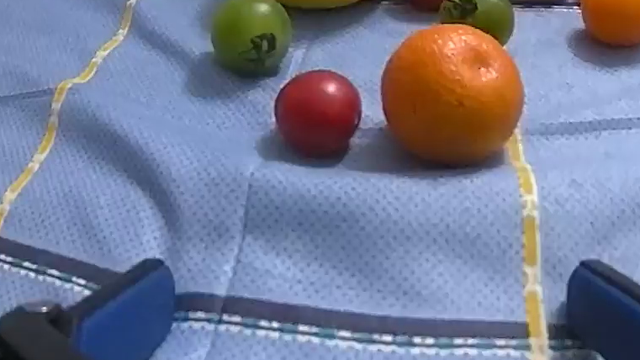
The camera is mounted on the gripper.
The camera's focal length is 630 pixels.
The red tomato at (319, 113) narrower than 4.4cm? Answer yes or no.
Yes
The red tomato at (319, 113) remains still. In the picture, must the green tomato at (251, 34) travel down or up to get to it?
Down
